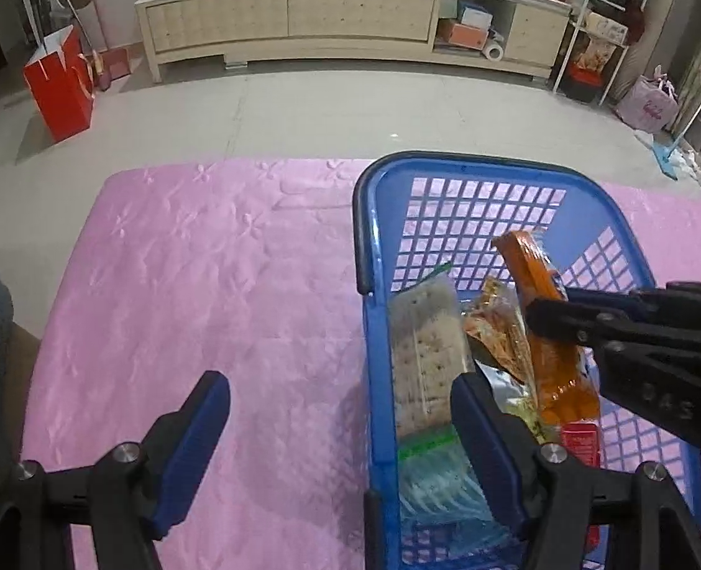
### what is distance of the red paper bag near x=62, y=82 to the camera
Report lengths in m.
0.892 metres

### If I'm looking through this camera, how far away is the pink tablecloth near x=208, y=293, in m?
0.296 metres

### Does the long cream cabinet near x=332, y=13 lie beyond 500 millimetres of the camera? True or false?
true

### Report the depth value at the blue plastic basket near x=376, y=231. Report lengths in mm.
180 millimetres

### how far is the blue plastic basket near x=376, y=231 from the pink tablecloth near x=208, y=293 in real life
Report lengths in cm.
17.6 centimetres

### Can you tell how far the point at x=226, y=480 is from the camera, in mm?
221 millimetres

